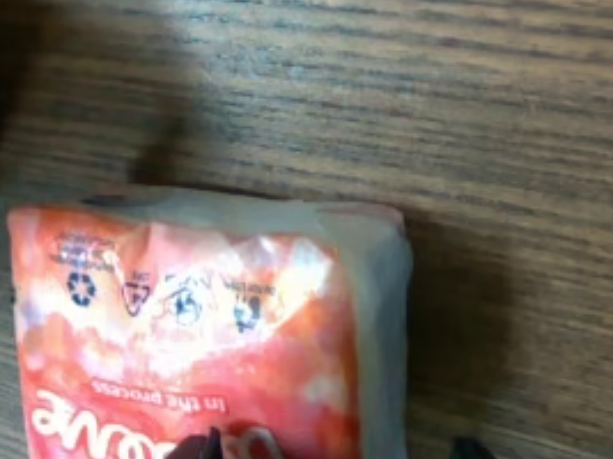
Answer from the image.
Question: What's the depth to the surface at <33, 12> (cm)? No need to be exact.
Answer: 13

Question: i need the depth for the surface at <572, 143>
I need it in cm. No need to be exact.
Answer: 10

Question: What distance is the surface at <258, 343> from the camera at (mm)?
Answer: 94

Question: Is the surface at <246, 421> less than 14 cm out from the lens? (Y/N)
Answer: Y

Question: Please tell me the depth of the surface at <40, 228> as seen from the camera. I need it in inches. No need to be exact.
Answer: 4

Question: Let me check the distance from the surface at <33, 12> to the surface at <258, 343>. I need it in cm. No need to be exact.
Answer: 8

